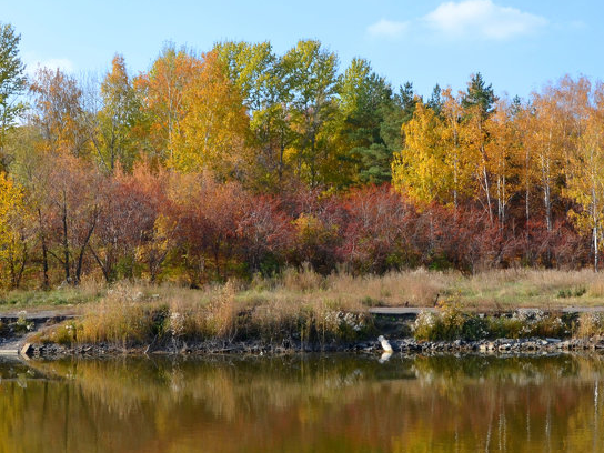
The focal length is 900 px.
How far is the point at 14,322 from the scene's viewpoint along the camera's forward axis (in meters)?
27.5

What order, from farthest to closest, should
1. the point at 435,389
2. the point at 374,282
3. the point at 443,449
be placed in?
the point at 374,282
the point at 435,389
the point at 443,449

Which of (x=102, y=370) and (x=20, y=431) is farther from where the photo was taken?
(x=102, y=370)

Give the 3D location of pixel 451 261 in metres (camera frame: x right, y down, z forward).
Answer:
(6.49, 1.51, 38.52)

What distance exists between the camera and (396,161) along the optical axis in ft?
155

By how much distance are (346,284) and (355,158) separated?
26170 mm

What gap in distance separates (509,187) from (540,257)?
6.34 metres

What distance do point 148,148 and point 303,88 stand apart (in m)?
9.75

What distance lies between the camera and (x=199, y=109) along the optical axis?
45.3m

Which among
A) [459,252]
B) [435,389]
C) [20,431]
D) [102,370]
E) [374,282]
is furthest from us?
[459,252]

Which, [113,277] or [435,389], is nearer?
[435,389]

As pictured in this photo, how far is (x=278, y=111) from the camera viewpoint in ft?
168

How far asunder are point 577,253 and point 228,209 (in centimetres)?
1750

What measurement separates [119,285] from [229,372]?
8310mm

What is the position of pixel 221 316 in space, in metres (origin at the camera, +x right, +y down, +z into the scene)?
(-2.20, 2.52, 25.34)

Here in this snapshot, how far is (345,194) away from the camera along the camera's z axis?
47507mm

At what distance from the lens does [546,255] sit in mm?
41859

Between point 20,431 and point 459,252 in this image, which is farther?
point 459,252

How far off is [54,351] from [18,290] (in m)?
7.56

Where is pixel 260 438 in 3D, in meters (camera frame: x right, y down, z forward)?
(-0.65, 3.35, 14.29)

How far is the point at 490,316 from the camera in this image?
25599mm

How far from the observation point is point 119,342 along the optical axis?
2567cm

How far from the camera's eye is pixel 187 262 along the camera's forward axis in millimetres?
34358
